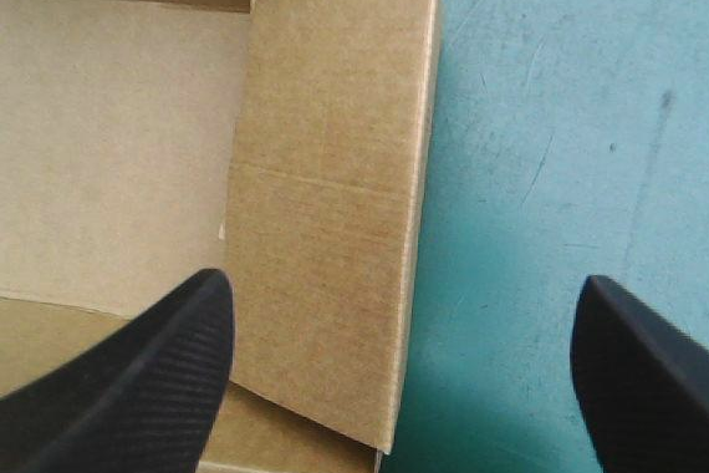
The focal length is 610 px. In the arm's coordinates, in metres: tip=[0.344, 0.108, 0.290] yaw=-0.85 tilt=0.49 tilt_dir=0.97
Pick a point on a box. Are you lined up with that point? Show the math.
Box: pixel (217, 74)
Going straight down, the gripper lands at: (446, 257)
Error right in the image ≈ -0.130 m
Error up in the image ≈ 0.099 m
Image right, in the arm's axes = (cos(yaw), sin(yaw)) = (cos(-0.85), sin(-0.85)) = (0.660, -0.751)
Image up, in the arm's axes = (-sin(yaw), cos(yaw)) = (0.751, 0.660)
Move = error right × image right + error up × image up = -0.130 × (0.660, -0.751) + 0.099 × (0.751, 0.660) = (-0.011, 0.163) m
Target = tip + move = (0.344, 0.108) + (-0.011, 0.163) = (0.333, 0.271) m
Distance to move = √((-0.011)² + 0.163²) = 0.163 m
Lined up (within 0.02 m)? 0.163 ≥ 0.02, so no
